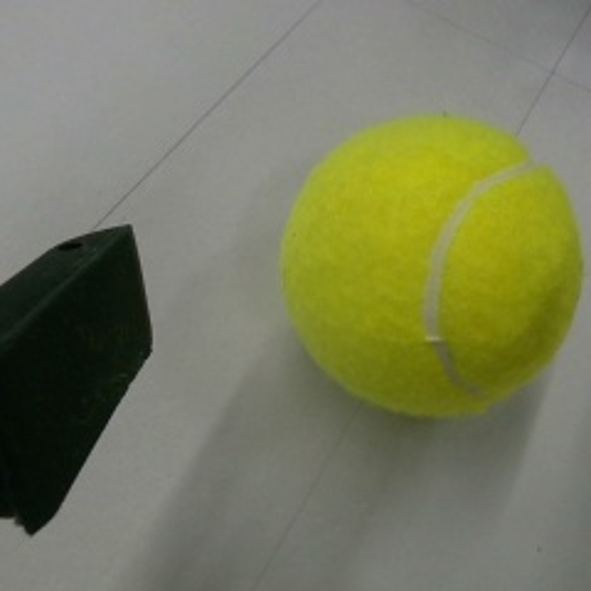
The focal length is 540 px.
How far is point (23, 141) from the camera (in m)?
0.164
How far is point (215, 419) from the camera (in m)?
0.136
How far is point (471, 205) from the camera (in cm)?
9.4
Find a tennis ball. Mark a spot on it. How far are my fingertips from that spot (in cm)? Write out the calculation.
Where the fingertips would meet: pixel (385, 272), depth ≈ 10.8 cm
Tennis ball: pixel (432, 262), depth ≈ 9.3 cm
Forward = object depth − fingertip depth = 9.3 − 10.8 = -1.5 cm
Right of the fingertips ≈ 0.8 cm
Down from the fingertips ≈ -0.1 cm
Total distance = √(forward² + right² + down²) = √((-1.5)² + 0.8² + (-0.1)²) = 1.7 cm
